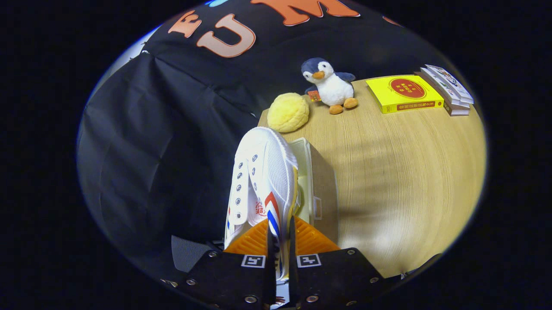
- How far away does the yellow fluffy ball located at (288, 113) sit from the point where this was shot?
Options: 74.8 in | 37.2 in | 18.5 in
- 18.5 in
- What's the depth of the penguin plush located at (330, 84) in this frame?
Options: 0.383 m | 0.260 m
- 0.383 m
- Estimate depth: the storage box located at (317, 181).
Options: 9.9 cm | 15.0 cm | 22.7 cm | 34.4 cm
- 22.7 cm
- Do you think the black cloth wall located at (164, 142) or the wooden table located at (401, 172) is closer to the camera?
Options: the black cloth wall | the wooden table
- the wooden table
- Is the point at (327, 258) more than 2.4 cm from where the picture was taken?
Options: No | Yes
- Yes
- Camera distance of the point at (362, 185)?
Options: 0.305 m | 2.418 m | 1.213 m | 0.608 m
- 0.305 m
